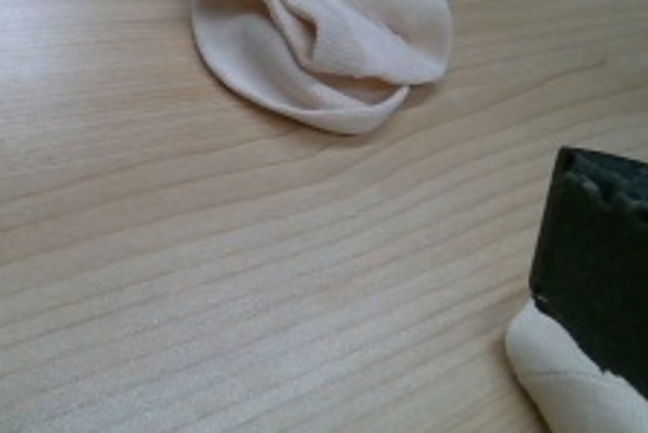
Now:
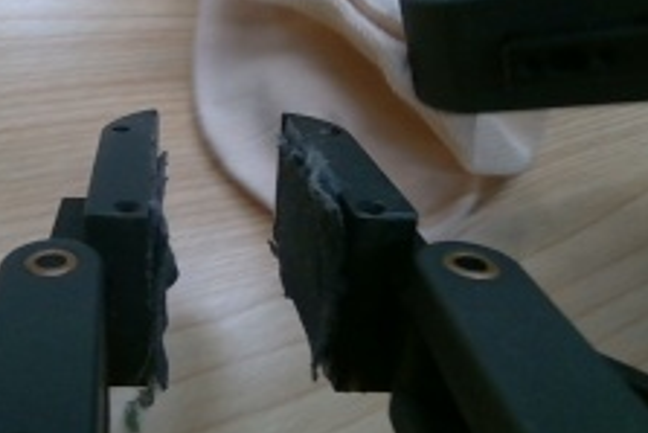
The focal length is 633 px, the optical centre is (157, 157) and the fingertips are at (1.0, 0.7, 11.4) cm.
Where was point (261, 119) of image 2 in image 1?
[247, 52]
